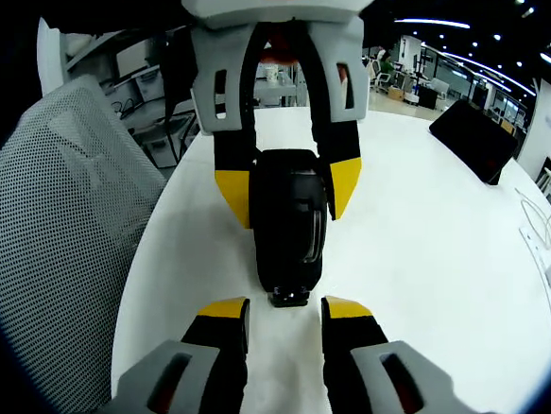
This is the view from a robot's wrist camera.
From the viewpoint, the surface at (177, 242) is farther than the surface at (169, 302) by approximately 4.5 centimeters.
The distance from the camera to the surface at (193, 315) is 12.8 centimeters.
The surface at (169, 302) lies at a distance from the surface at (329, 308) of about 12.5 centimeters.
The distance from the camera to the surface at (163, 179) is 25.7 centimeters.
The straight-line distance between the surface at (163, 179) and the surface at (215, 137) is 20.3 centimeters.
The z-distance from the camera to the surface at (158, 230) is 19.0 centimeters.
The surface at (215, 137) sits 10.2 centimeters from the camera.
